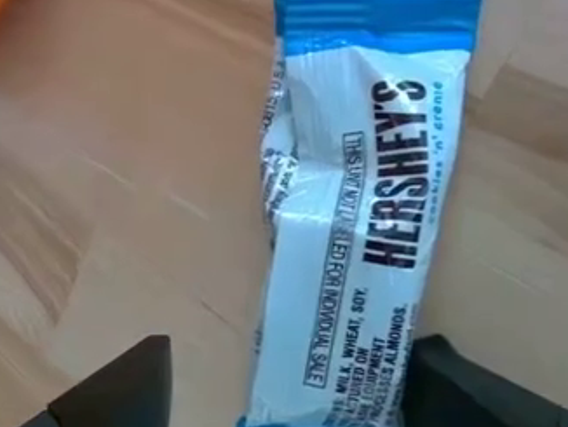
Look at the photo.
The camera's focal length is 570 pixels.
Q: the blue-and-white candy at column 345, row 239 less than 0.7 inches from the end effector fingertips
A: No
